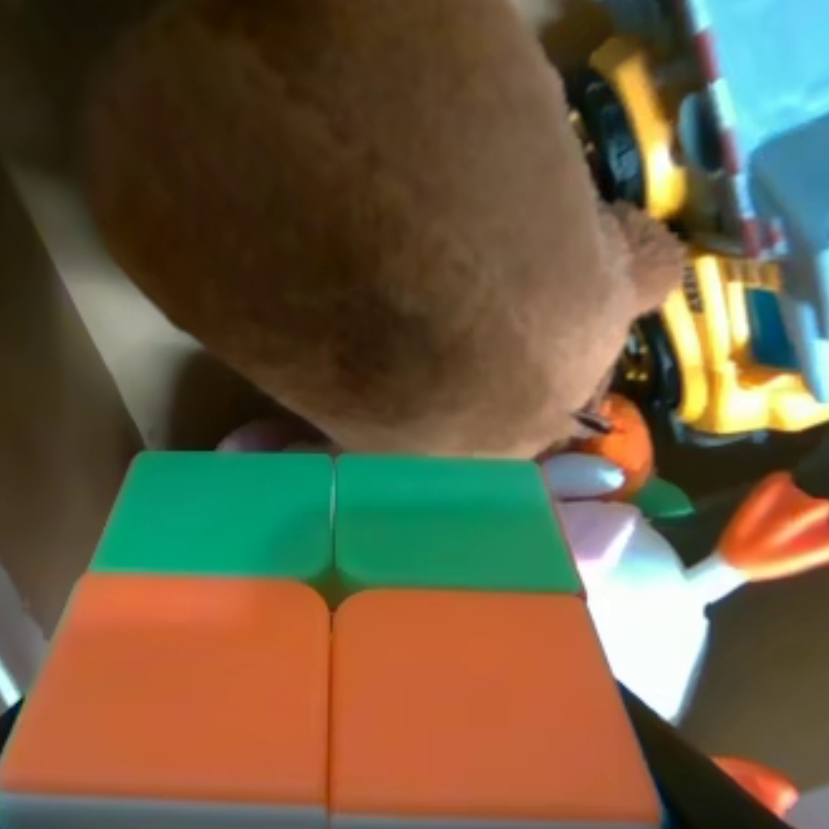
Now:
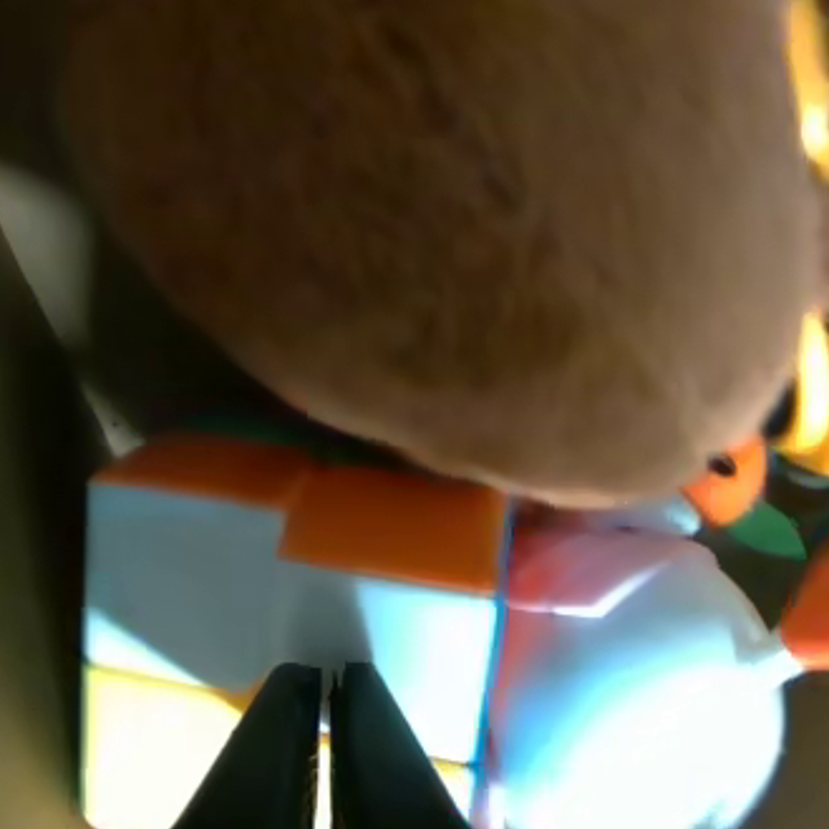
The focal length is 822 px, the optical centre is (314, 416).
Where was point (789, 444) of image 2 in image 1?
[685, 411]
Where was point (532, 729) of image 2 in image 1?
hidden
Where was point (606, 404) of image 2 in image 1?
[487, 339]
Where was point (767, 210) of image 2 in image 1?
[588, 201]
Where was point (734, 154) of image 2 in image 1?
[557, 164]
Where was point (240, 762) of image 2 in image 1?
on the gripper
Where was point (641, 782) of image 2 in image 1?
hidden
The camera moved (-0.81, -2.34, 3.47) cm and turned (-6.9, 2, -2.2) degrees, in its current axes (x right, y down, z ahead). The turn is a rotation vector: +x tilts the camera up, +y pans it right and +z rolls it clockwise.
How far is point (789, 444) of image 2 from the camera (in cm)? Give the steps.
Match in image 1: (685, 411)
Lens distortion: small
Corrected for the turn = (685, 411) rotated by (6.9, -2, 2.2) degrees = (655, 326)
Shift in x = 655 - 789 = -134 px
Pixels from centre = 655 - 314 = 341 px
Depth = (focal length * move right - pixels from centre * move ahead) / shift = (822 * (-0.81) - 341 * 3.47) / (-134) = (-665.82 - 1183.27) / (-134) = -1849.09 / (-134) = 13.8 cm
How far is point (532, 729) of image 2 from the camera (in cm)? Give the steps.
Match in image 1: hidden, so can't triangulate
Estimated depth ≈ 10.9 cm
